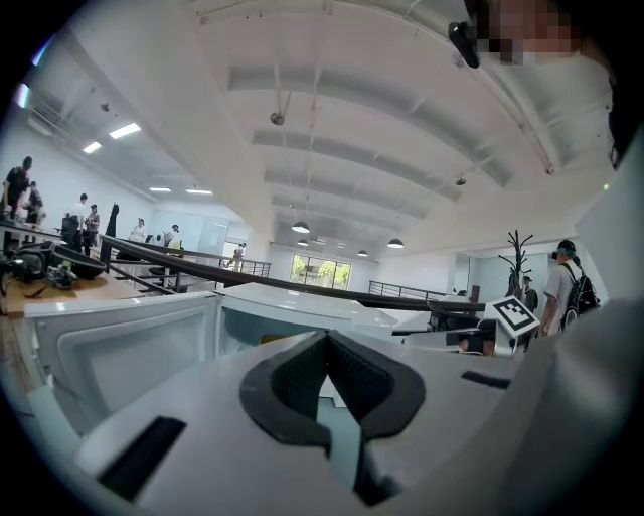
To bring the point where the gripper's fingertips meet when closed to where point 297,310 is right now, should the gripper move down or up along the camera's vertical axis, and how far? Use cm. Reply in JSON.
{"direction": "down", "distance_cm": 7.5}

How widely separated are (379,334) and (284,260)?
5855 mm

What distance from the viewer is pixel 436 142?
201.8 centimetres

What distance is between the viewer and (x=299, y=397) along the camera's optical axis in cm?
6.9

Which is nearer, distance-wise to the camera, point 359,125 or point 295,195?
point 359,125

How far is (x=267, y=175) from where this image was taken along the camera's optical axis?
4068mm

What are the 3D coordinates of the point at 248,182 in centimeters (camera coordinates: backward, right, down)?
(-333.9, -188.2, -183.6)

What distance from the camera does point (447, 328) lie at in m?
0.506

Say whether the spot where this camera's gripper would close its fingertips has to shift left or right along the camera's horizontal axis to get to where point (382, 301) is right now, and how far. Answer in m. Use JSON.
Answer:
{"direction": "right", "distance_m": 0.346}

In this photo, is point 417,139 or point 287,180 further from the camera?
point 287,180

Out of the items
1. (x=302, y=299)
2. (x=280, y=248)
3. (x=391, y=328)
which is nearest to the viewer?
(x=391, y=328)

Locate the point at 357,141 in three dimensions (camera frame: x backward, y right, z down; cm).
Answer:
(-265.8, 70.1, -237.4)

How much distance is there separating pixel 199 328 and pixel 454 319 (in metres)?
0.861

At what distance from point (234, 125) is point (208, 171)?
106.9 cm

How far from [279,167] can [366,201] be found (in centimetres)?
271.1

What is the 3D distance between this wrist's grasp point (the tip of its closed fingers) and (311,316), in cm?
25.4

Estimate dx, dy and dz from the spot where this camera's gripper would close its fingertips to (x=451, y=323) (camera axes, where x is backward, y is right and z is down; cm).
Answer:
(-38.7, 52.8, 22.6)

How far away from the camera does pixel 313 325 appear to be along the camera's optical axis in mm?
345

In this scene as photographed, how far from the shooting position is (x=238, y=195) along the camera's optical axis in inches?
125.06

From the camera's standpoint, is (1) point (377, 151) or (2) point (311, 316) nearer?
(2) point (311, 316)

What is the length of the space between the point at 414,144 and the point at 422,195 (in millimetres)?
1778

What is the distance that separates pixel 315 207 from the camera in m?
5.083

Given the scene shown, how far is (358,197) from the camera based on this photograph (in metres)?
4.358

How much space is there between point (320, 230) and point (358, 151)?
11.327ft

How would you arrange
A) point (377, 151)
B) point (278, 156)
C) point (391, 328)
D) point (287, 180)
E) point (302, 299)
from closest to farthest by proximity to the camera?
point (391, 328), point (302, 299), point (377, 151), point (278, 156), point (287, 180)

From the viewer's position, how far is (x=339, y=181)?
4007 mm

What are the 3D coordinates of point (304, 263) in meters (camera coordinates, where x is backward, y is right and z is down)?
(-5.989, -0.768, 0.274)
